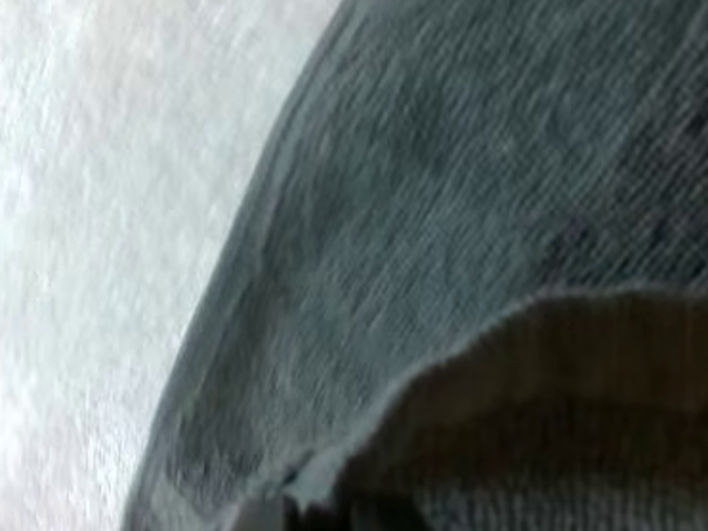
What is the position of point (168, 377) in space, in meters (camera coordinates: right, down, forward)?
(-0.046, 0.028, 0.284)

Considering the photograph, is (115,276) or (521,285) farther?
(115,276)

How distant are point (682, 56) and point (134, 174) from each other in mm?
157

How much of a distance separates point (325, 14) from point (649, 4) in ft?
0.235

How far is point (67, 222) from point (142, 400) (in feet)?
0.179

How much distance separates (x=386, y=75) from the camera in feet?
0.637

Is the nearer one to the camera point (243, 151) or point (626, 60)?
point (626, 60)

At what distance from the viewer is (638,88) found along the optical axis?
16.0 cm

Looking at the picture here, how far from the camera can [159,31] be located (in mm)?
258

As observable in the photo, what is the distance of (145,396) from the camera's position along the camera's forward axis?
29.8 cm

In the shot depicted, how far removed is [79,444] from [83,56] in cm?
12.0

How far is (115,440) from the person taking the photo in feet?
1.050

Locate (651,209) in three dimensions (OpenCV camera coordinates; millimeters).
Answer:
(40, -8, 162)

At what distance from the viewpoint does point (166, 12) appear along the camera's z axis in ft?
0.833

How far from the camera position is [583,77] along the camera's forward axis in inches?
6.56

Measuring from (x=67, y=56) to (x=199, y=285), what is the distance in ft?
0.242

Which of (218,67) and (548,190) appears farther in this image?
(218,67)

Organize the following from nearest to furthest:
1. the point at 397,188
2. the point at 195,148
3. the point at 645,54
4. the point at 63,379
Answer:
the point at 645,54 < the point at 397,188 < the point at 195,148 < the point at 63,379

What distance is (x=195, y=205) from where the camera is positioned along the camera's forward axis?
0.852 ft

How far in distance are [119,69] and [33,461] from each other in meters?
0.161

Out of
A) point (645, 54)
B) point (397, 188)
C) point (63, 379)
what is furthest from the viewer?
point (63, 379)

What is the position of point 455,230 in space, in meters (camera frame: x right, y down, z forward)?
(0.017, -0.006, 0.193)

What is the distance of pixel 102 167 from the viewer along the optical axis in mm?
293
